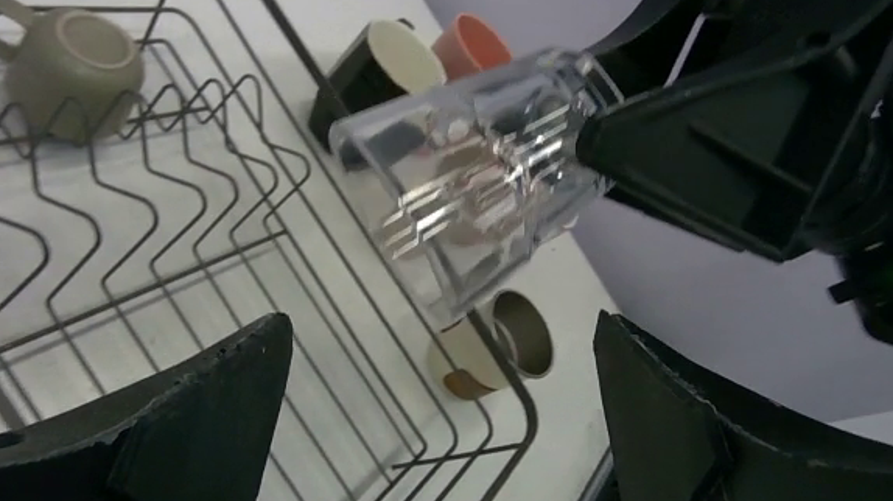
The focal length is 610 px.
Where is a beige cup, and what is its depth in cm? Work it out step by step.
Position in the image: (75, 75)
Opposite edges: (38, 132), (74, 8)
Apparent span = sqrt((74 - 38)^2 + (132 - 8)^2) = 129 px
True span: about 7.5 cm
Distance from the camera = focal length * true span / apparent span = 610 * 7.5 / 129 = 35.5 cm
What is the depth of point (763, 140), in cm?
18.3
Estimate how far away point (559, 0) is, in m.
0.795
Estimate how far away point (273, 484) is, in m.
0.378
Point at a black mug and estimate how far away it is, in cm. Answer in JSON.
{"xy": [386, 64], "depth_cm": 49.2}
